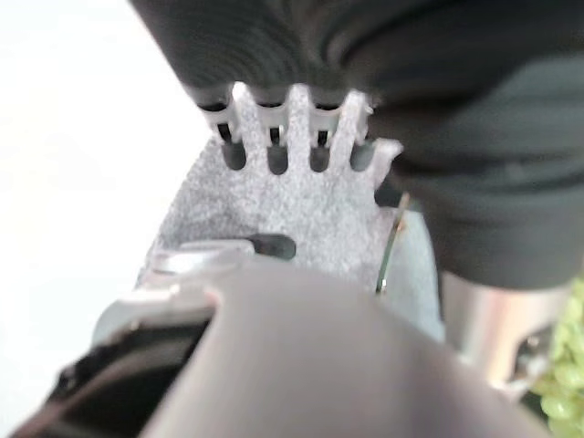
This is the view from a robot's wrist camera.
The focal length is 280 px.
Give the depth of the surface at (486,391) relative to the camera. (Unit: inches) No need to be exact. Number only. 5
Give the depth of the surface at (535,194) relative to the camera. (Unit: inches) No need to be exact. Number only. 2
Give the depth of the surface at (354,357) relative to the camera. (Unit: inches) No need to be exact. Number only. 5
